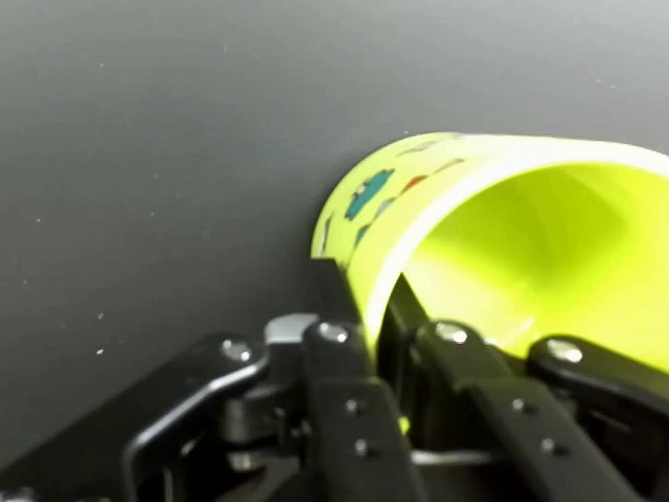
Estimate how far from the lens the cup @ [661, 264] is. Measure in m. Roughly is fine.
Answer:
~0.19 metres
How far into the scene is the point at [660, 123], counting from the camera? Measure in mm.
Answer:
~246 millimetres
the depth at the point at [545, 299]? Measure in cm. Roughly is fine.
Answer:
~24 centimetres
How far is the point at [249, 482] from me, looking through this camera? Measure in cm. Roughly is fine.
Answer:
~12 centimetres
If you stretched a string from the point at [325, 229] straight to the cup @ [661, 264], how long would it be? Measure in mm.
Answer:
~89 millimetres
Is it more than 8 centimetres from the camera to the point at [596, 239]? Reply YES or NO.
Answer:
YES
